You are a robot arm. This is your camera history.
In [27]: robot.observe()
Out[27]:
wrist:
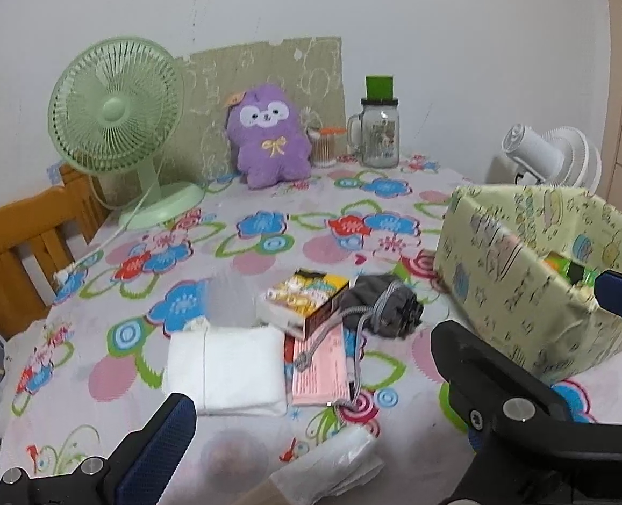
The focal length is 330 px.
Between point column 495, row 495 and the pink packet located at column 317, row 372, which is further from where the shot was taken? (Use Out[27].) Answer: the pink packet located at column 317, row 372
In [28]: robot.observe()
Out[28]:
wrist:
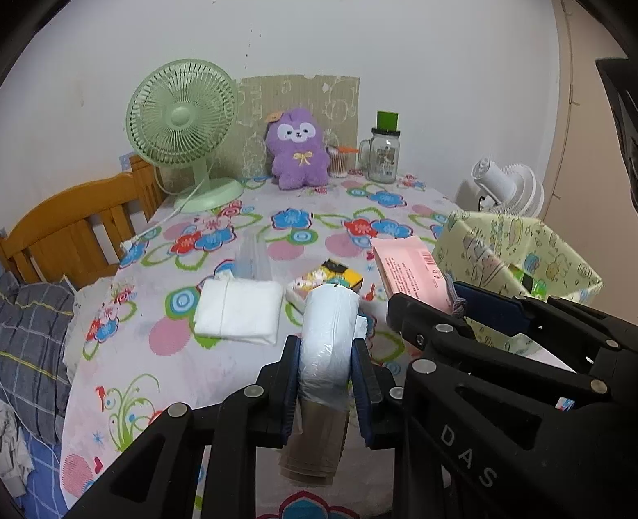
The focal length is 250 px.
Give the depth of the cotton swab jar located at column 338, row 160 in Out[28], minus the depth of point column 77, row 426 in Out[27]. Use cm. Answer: 41.7 centimetres
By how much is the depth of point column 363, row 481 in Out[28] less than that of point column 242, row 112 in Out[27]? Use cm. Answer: 45.6 centimetres
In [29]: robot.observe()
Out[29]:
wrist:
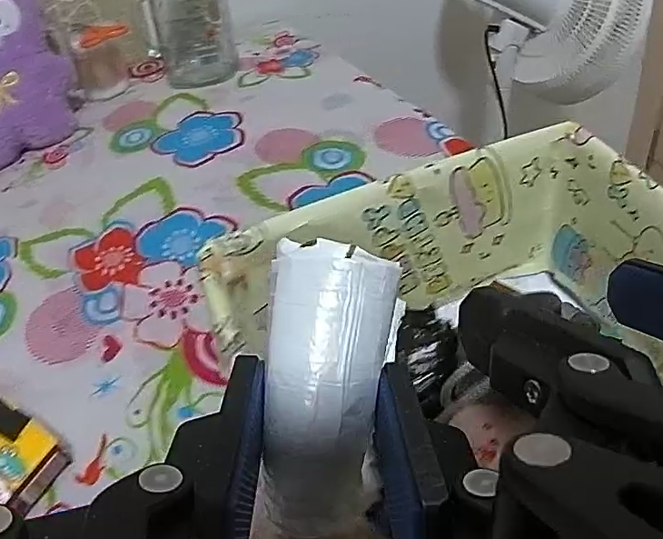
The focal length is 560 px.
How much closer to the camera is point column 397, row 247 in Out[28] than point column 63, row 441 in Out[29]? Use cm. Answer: 10.6 centimetres
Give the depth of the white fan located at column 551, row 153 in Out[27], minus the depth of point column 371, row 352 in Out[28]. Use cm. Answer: 43.4 centimetres
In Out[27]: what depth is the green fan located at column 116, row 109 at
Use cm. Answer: 37.9 centimetres
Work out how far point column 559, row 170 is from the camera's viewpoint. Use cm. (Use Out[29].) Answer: 27.0 centimetres
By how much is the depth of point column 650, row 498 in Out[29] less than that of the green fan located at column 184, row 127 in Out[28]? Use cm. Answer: 30.5 centimetres
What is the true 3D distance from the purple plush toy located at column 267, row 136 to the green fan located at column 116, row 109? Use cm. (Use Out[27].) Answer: 27.4 centimetres
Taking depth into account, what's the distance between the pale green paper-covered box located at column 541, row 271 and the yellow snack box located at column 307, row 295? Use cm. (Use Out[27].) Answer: 17.6 centimetres
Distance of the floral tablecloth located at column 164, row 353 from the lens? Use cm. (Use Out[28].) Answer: 21.8 centimetres
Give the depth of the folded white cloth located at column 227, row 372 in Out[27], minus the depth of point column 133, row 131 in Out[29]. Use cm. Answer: -28.5 centimetres
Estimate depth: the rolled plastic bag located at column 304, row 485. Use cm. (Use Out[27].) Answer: 14.8 centimetres
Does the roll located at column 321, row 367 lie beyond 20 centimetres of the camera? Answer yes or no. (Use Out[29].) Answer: no
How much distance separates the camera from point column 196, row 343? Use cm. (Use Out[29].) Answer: 31.1 centimetres
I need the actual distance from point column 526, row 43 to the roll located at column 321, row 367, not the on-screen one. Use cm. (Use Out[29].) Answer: 75.2 centimetres
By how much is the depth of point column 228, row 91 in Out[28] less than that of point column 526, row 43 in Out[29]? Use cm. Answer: 34.9 centimetres
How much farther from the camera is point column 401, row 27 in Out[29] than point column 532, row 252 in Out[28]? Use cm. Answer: 50.7 centimetres
